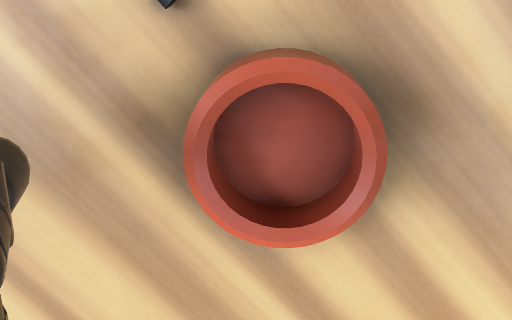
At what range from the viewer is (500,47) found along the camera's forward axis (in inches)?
7.13

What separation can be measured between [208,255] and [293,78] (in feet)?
0.318

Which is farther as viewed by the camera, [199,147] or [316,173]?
[316,173]

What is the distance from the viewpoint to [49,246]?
0.223 metres

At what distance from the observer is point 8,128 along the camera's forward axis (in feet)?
0.665

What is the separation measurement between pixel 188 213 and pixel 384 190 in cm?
8.6

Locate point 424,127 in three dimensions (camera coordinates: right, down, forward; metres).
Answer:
(0.068, -0.013, 0.194)

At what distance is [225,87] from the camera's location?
0.167m

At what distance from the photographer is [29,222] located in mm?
219

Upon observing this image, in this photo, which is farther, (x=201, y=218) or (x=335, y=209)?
(x=201, y=218)

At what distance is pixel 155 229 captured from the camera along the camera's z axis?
21.7 cm

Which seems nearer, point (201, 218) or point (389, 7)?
point (389, 7)

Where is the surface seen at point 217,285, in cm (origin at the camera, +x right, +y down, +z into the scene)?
(-1.8, 5.9, 22.6)

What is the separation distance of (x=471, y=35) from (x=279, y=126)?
0.263 feet

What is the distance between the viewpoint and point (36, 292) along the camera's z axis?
0.763 ft

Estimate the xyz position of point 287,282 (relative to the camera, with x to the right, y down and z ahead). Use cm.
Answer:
(1.5, 5.7, 22.4)

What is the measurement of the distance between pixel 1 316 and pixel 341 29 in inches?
5.68

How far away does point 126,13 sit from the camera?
0.602 feet

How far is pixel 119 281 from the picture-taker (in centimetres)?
22.8

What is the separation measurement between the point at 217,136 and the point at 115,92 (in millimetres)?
45

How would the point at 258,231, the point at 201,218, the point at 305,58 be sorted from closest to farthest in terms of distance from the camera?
1. the point at 305,58
2. the point at 258,231
3. the point at 201,218

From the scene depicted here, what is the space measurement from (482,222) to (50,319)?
0.688 feet

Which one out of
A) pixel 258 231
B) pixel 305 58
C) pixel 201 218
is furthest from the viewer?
pixel 201 218
